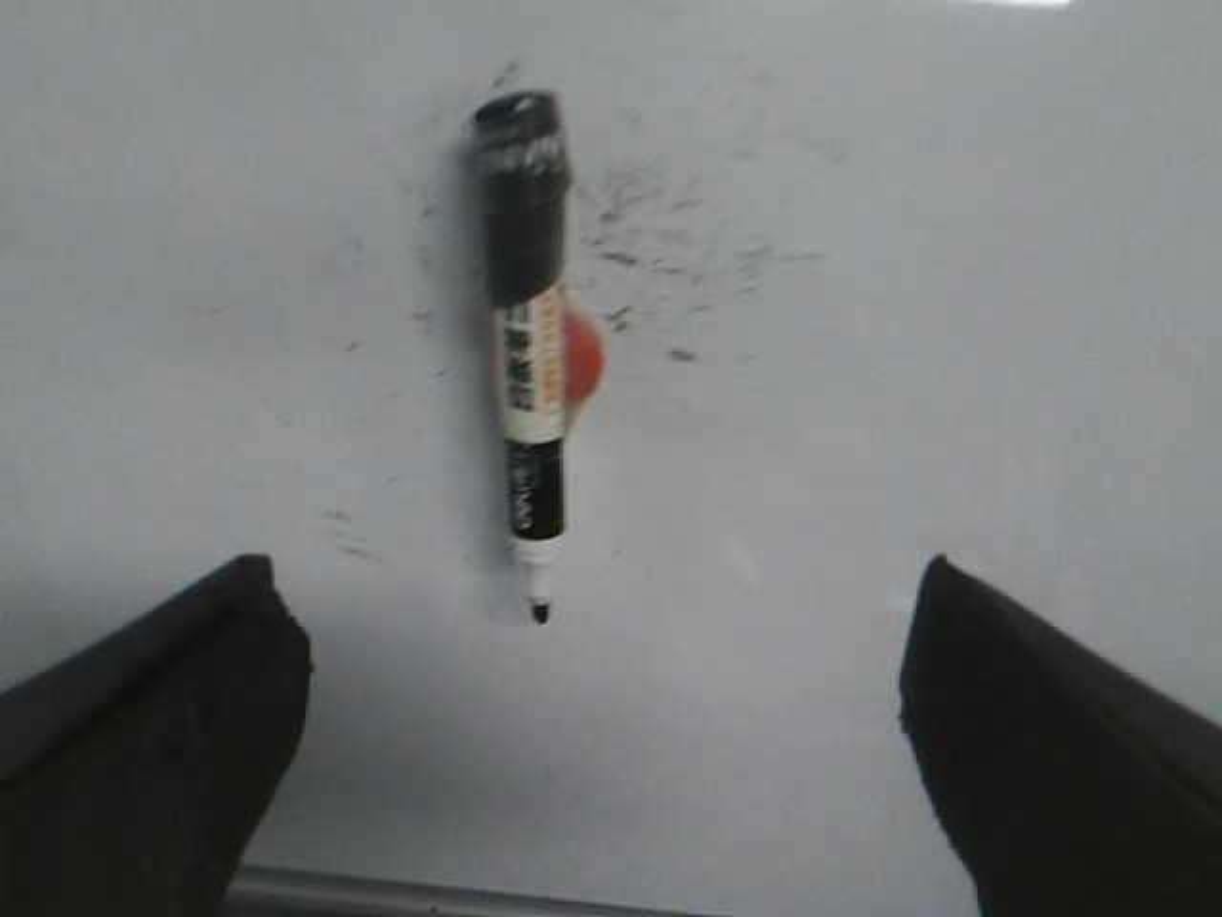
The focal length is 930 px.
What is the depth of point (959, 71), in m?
0.21
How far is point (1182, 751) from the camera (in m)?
0.07
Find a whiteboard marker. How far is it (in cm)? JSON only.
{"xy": [520, 132], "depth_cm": 20.1}
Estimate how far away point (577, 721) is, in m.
0.30
